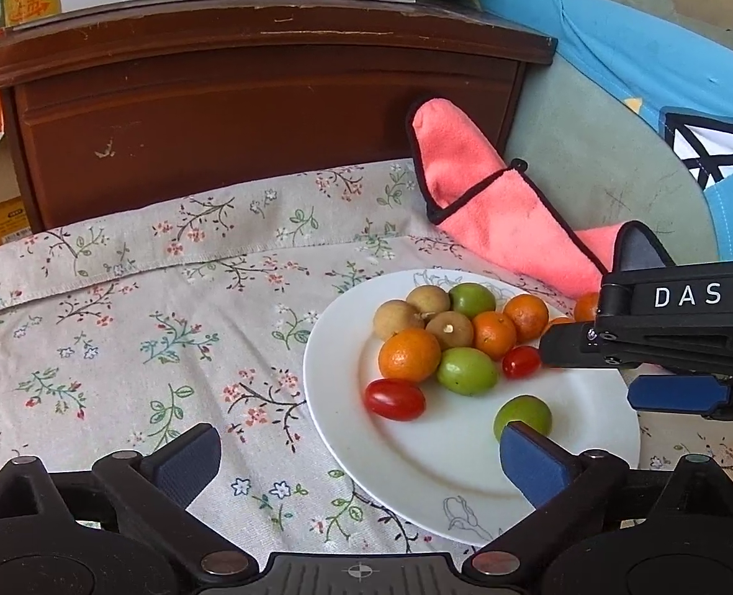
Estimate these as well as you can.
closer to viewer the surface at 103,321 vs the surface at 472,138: The surface at 103,321.
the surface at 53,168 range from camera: 27.0cm.
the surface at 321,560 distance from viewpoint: 6.0cm.
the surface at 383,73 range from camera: 34.6cm.
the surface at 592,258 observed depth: 33.2cm.
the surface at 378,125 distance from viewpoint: 37.8cm.
